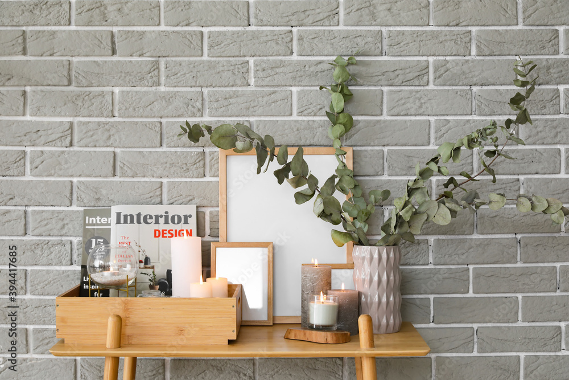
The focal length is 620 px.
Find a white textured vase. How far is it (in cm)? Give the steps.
Location: (379, 285)
Edges: (372, 246), (388, 333)
Span in the image = √((388 - 372)² + (333 - 246)²) = 88 px
Physical span ≈ 20.8 cm
Distance = focal length × physical span / span in the image = 620 × 20.8 / 88 = 146.5 cm
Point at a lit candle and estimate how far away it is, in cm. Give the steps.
Location: (313, 285)
Edges: (302, 326), (317, 260)
Span in the image = √((317 - 302)² + (326 - 260)²) = 68 px
Physical span ≈ 16.0 cm
Distance = focal length × physical span / span in the image = 620 × 16.0 / 68 = 145.9 cm
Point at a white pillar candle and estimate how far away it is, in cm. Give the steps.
Location: (185, 264)
Edges: (182, 297), (188, 236)
Span in the image = √((188 - 182)² + (297 - 236)²) = 61 px
Physical span ≈ 14.6 cm
Distance = focal length × physical span / span in the image = 620 × 14.6 / 61 = 148.4 cm
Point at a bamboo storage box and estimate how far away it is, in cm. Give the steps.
Location: (151, 318)
Edges: (55, 318), (239, 318)
Span in the image = 239 - 55 = 184 px
Physical span ≈ 41.2 cm
Distance = focal length × physical span / span in the image = 620 × 41.2 / 184 = 138.8 cm
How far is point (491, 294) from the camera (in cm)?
162.7
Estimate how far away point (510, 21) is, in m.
1.63
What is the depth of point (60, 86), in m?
1.63
